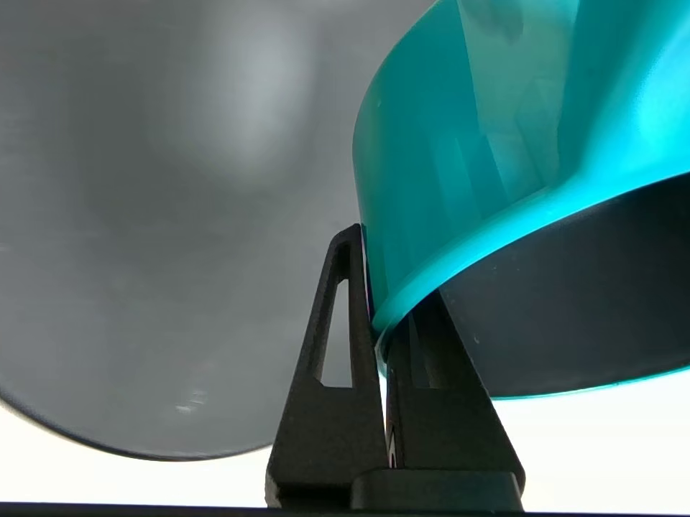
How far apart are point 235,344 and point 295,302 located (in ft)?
0.11

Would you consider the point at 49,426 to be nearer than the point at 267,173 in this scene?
Yes

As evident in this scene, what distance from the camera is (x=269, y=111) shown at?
16.6 cm

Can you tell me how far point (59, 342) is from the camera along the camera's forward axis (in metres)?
0.13

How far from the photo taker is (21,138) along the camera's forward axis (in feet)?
0.38

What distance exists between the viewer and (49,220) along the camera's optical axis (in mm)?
124

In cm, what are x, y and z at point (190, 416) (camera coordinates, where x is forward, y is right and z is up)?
(16.2, -5.5, -5.6)

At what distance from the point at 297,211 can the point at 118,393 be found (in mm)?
91

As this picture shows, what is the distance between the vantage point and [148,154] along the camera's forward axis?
140mm

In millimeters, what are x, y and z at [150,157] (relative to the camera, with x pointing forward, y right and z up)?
(140, -59, 31)

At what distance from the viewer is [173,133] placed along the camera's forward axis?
144 millimetres

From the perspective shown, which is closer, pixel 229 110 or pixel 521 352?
pixel 229 110

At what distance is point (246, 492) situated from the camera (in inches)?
8.66

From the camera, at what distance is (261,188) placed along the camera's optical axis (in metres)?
0.17

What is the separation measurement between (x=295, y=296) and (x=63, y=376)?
91 millimetres

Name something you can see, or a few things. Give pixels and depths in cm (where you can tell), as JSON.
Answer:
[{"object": "plate", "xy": [80, 216], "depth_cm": 13.0}, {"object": "saucepan", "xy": [510, 143]}]

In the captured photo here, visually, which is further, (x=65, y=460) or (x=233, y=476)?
(x=233, y=476)
